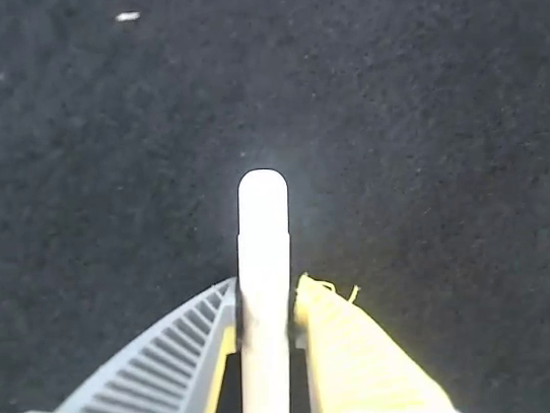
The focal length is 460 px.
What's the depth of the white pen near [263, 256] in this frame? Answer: 134 mm.
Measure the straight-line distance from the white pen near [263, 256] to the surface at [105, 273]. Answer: 48 mm.
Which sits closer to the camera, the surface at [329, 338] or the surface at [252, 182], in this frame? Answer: The surface at [329, 338].
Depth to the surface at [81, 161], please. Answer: 128 mm.
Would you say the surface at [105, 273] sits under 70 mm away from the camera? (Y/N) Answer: N.
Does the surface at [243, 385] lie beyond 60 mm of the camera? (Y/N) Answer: Y.
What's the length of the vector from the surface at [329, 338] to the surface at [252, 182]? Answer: 50 mm.
